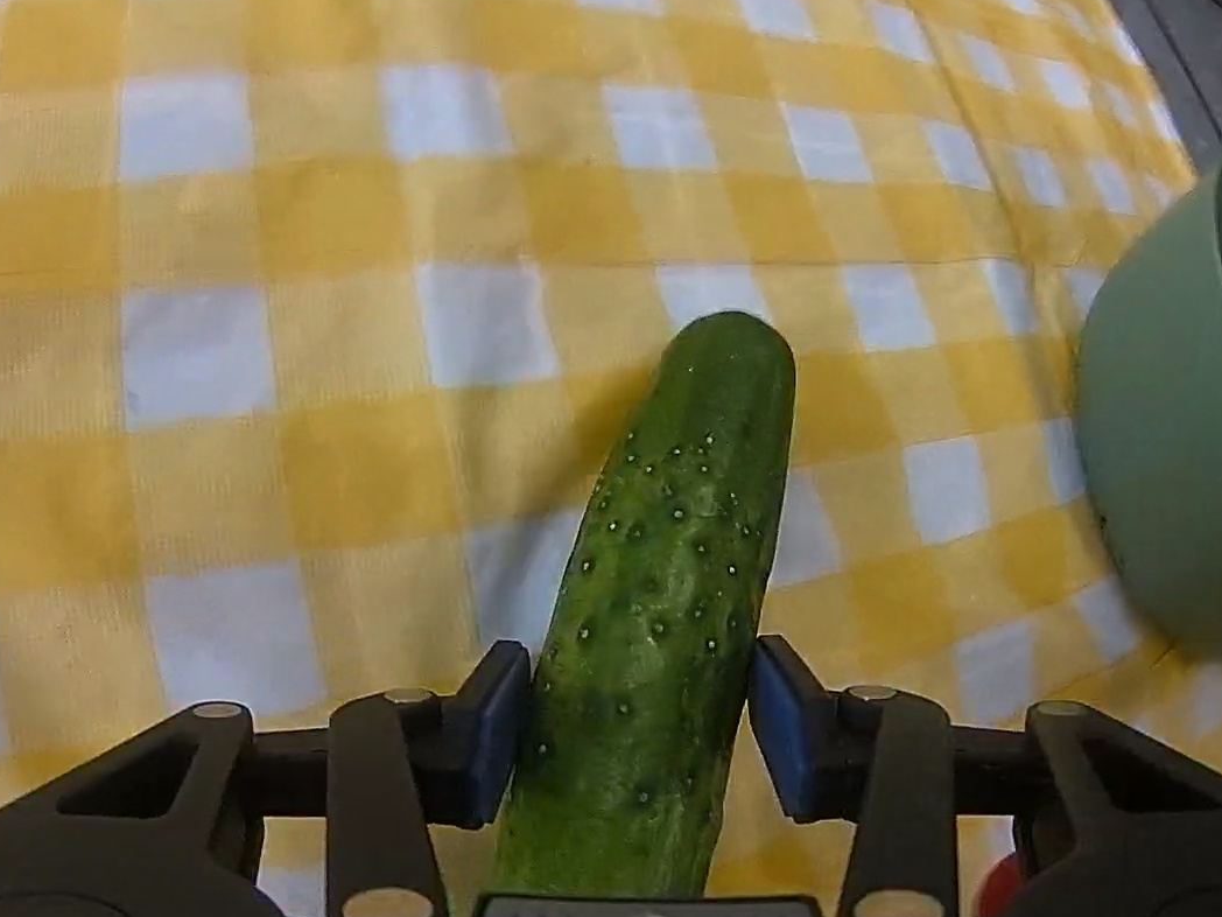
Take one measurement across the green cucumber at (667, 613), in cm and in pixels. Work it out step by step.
Actual span ≈ 3.3 cm
Endpoints: (558, 589), (756, 633)
Span in the image = √((756 - 558)² + (633 - 589)²) = 203 px
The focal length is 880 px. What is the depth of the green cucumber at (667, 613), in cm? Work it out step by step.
Distance = focal length × actual span / span in the image = 880 × 3.3 / 203 = 14.3 cm
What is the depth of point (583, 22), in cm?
22.3
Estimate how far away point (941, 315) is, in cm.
25.7
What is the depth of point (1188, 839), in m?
0.063
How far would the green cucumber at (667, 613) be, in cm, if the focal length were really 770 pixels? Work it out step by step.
Distance = focal length × actual span / span in the image = 770 × 3.3 / 203 = 12.5 cm
